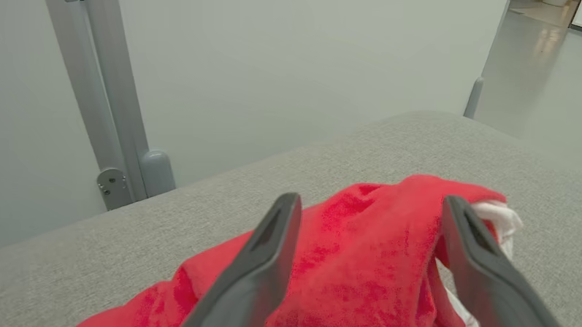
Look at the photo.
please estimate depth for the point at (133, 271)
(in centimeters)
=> around 26.6 centimeters
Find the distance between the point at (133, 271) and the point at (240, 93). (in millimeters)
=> around 426 millimeters
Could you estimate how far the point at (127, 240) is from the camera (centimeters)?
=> around 30.0 centimeters
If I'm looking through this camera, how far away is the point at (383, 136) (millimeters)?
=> around 480 millimeters
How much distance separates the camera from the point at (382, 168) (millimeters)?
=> around 407 millimeters
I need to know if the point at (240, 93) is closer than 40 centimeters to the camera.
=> no
